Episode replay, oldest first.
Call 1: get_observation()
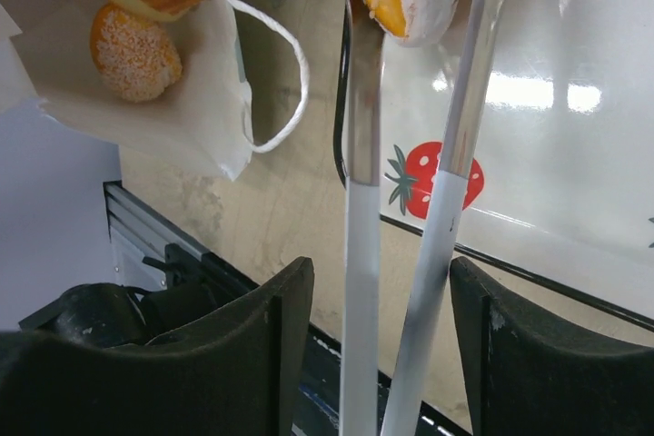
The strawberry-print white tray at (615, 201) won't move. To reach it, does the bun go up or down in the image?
down
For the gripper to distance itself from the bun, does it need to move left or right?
right
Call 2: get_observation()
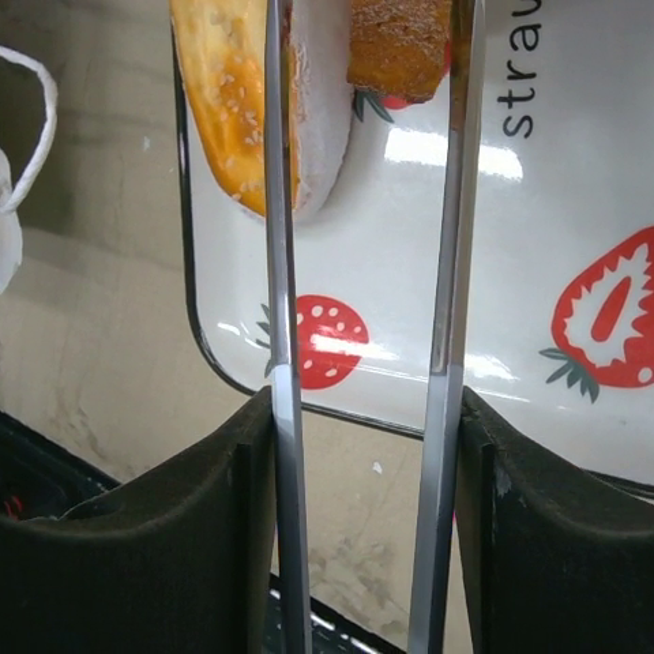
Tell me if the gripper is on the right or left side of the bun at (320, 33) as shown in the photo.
right
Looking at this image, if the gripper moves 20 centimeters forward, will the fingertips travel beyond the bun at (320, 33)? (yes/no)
yes
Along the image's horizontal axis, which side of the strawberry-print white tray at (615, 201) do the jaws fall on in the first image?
left
